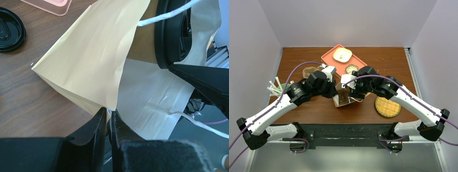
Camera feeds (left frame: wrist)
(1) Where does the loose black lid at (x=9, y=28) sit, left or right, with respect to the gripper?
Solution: left
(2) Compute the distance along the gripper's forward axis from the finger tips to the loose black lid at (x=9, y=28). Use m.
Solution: 0.214
